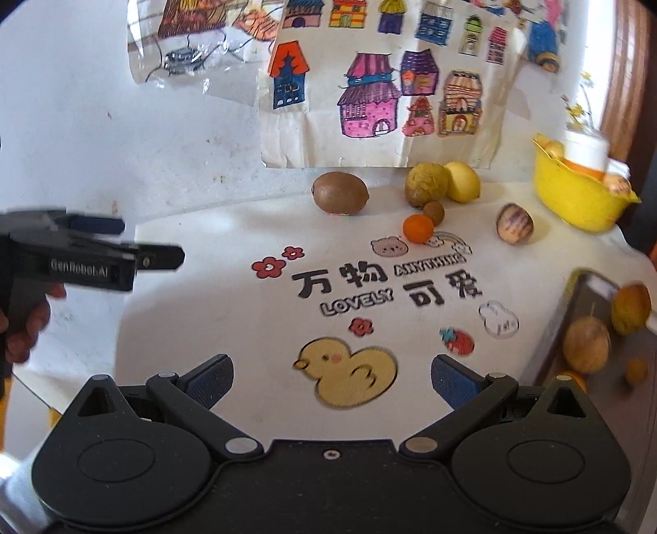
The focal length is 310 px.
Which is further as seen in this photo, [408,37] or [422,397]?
[408,37]

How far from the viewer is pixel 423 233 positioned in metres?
0.304

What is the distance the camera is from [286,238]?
0.314 metres

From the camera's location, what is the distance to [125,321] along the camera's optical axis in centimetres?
22.6

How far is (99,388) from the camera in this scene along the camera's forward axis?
0.213 ft

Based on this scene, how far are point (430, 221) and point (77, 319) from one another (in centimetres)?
56.0

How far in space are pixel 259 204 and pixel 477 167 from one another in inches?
13.43

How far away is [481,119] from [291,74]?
10.96 inches

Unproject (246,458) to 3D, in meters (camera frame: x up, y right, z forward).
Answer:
(-0.034, -0.017, 0.051)

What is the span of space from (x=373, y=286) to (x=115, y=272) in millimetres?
202

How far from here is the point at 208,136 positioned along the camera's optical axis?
0.300m

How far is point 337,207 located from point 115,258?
0.245 m

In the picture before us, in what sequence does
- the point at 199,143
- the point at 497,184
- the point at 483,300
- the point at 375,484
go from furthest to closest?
1. the point at 497,184
2. the point at 199,143
3. the point at 483,300
4. the point at 375,484

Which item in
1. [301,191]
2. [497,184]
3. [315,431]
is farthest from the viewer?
[497,184]

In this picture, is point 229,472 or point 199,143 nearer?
point 229,472

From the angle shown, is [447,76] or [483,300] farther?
[447,76]

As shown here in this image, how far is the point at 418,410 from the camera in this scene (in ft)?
0.605

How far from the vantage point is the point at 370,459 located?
0.052 metres

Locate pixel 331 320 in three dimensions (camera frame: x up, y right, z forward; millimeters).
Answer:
(-29, 0, 239)

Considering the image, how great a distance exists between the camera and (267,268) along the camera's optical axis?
0.280m

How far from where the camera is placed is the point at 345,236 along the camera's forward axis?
320mm

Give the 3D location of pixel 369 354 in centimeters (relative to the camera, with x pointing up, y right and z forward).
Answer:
(-5.1, 2.7, 21.7)

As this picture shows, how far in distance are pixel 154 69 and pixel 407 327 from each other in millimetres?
356
